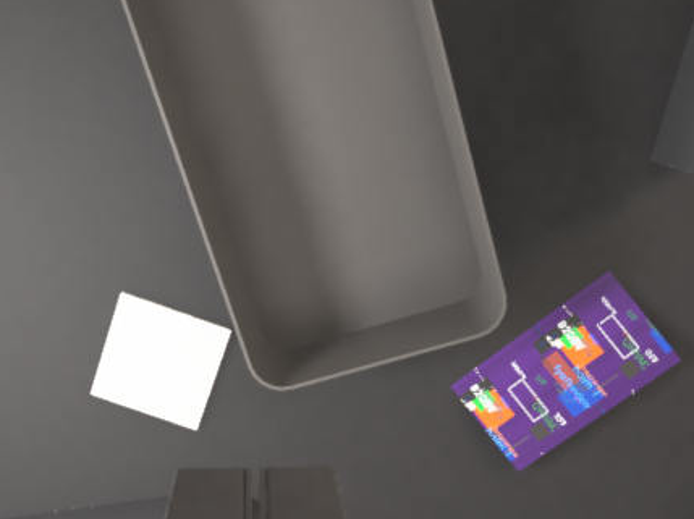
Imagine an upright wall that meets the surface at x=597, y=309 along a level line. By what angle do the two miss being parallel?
78°.
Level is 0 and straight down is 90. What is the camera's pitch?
77°.
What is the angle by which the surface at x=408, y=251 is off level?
0°.
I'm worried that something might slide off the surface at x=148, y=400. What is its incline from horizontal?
0°.
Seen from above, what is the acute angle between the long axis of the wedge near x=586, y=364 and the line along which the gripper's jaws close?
40°.
